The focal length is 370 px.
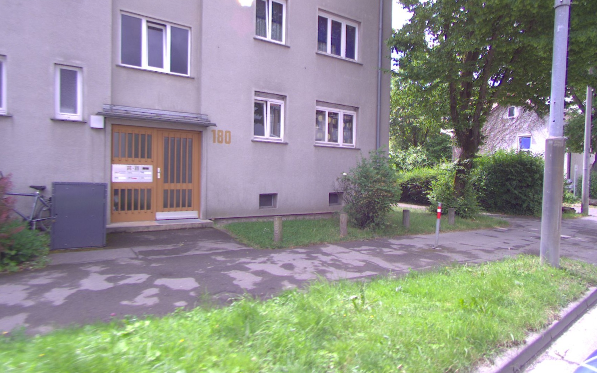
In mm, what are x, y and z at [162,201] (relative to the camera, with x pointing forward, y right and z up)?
(10355, -3852, -403)

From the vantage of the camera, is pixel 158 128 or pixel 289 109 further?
pixel 289 109

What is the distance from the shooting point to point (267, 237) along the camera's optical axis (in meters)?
7.22

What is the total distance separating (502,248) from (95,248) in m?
7.48

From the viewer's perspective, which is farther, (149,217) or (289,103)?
(289,103)

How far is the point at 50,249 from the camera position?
571 cm

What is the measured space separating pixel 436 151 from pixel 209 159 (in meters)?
35.9

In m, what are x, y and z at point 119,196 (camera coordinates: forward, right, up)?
(13.68, -6.69, -0.34)

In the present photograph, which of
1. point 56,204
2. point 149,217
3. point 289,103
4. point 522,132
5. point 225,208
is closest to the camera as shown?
point 56,204

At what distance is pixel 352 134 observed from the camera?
1185 centimetres

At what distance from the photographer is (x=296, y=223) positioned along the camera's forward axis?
8.13 meters

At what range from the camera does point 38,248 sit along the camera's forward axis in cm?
557

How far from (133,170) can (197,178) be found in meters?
1.41

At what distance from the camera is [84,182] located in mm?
7241

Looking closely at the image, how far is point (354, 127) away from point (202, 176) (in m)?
5.25

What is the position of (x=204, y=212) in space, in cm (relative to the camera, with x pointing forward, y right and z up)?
(880, -227, -61)

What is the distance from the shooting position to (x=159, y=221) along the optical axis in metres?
7.94

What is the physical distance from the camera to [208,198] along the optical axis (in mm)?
8907

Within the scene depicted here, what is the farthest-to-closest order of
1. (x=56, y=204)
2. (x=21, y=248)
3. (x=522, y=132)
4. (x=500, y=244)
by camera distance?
1. (x=522, y=132)
2. (x=500, y=244)
3. (x=56, y=204)
4. (x=21, y=248)

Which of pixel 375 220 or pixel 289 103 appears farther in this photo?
pixel 289 103

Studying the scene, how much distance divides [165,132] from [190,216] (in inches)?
78.3

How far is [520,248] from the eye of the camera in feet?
23.8

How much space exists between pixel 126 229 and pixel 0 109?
3.09 metres
